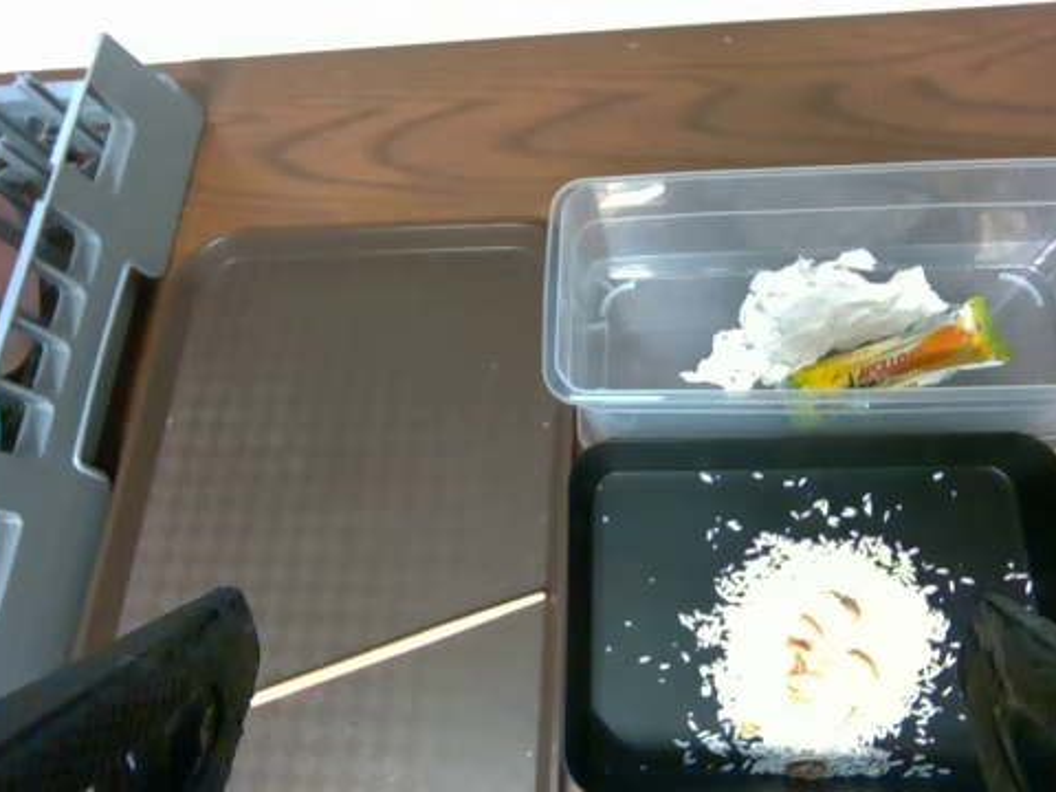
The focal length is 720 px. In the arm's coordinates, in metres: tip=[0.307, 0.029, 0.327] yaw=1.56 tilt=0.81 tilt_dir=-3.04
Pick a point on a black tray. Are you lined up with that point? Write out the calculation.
Black tray: pixel (645, 564)
Spot straight below the gripper: (672, 668)
Error right in the picture ≈ -0.015 m
Error up in the picture ≈ 0.058 m
Picture right, in the arm's axes = (cos(yaw), sin(yaw)) = (cos(1.56), sin(1.56)) = (0.011, 1.000)
Picture up, in the arm's axes = (-sin(yaw), cos(yaw)) = (-1.000, 0.011)
Move = error right * picture right + error up * picture up = -0.015 * (0.011, 1.000) + 0.058 * (-1.000, 0.011) = (-0.058, -0.014) m
New position = tip + move = (0.307, 0.029) + (-0.058, -0.014) = (0.249, 0.015) m
Length of the move = sqrt((-0.058)^2 + (-0.014)^2) = 0.060 m
Lined up (within 0.02 m)? 0.060 >= 0.02, so no
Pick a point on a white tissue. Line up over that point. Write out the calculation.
White tissue: pixel (817, 311)
Spot straight below the gripper: (672, 668)
Error right in the picture ≈ 0.096 m
Error up in the picture ≈ 0.205 m
Picture right, in the arm's axes = (cos(yaw), sin(yaw)) = (cos(1.56), sin(1.56)) = (0.011, 1.000)
Picture up, in the arm's axes = (-sin(yaw), cos(yaw)) = (-1.000, 0.011)
Move = error right * picture right + error up * picture up = 0.096 * (0.011, 1.000) + 0.205 * (-1.000, 0.011) = (-0.204, 0.098) m
New position = tip + move = (0.307, 0.029) + (-0.204, 0.098) = (0.103, 0.127) m
Length of the move = sqrt((-0.204)^2 + 0.098^2) = 0.226 m
Lined up before the move (within 0.02 m)? 0.226 >= 0.02, so no
